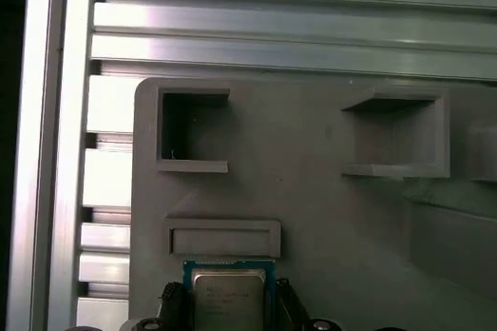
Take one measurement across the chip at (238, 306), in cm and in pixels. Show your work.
True size: about 3.0 cm
Edges: (193, 306), (270, 306)
Size in the image = 270 - 193 = 77 px
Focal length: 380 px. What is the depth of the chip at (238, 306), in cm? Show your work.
Distance = focal length * true size / size in the image = 380 * 3.0 / 77 = 14.8 cm
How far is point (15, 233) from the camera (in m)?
0.20
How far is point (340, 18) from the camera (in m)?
0.21
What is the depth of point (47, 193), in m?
0.20
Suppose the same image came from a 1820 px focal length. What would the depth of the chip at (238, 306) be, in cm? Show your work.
Distance = focal length * true size / size in the image = 1820 * 3.0 / 77 = 70.9 cm
